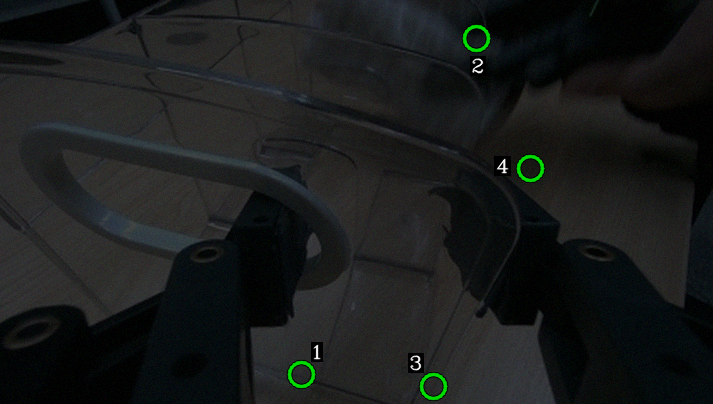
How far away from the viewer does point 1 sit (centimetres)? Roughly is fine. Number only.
17
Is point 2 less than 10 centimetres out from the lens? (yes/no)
no
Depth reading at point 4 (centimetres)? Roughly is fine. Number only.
28
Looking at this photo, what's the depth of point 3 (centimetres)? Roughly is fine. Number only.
17
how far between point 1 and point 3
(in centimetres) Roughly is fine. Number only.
6
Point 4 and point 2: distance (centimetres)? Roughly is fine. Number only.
11
